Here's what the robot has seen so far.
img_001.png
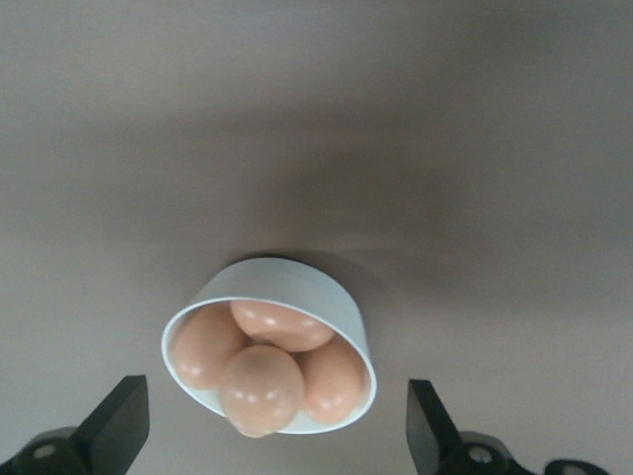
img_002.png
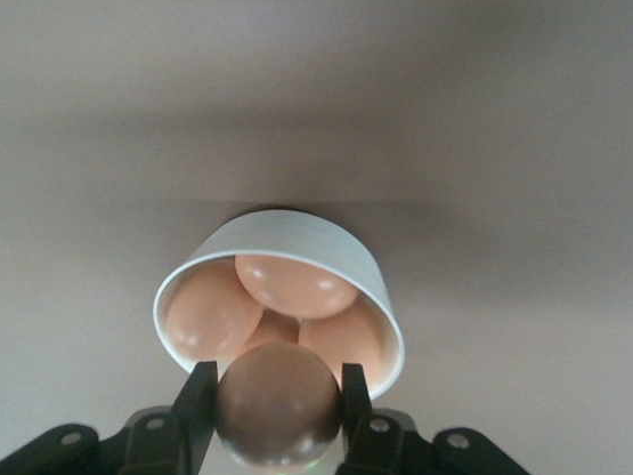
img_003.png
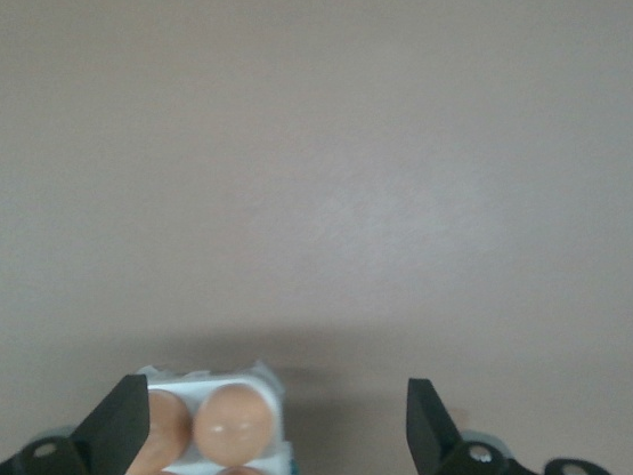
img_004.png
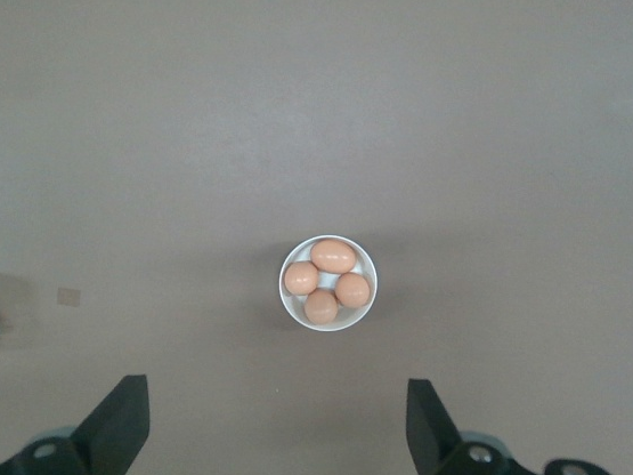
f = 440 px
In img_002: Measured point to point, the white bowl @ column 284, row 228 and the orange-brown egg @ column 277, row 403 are 0.08 m apart.
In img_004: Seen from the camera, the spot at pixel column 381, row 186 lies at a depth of 0.57 m.
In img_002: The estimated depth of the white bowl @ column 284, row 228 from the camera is 0.19 m.
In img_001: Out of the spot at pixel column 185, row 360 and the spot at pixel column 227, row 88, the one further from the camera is the spot at pixel column 185, row 360.
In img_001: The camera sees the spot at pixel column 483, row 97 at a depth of 0.18 m.
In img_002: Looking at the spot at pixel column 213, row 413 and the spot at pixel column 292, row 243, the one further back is the spot at pixel column 292, row 243.
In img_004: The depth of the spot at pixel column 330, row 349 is 0.60 m.
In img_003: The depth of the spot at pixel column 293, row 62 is 0.30 m.
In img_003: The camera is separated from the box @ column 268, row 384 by 0.27 m.
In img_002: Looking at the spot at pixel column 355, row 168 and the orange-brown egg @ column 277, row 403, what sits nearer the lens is the orange-brown egg @ column 277, row 403.
